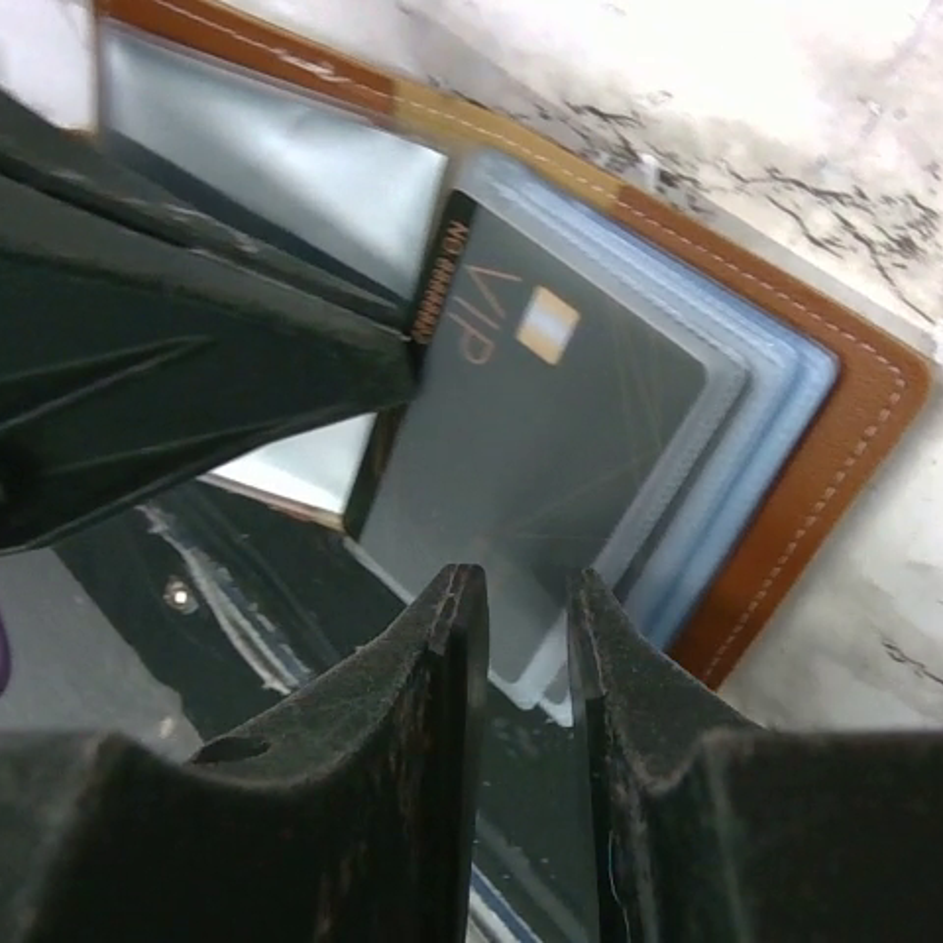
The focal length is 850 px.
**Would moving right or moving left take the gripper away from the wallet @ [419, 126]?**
right

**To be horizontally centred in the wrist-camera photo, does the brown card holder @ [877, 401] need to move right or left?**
left

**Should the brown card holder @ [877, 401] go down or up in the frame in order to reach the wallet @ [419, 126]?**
up

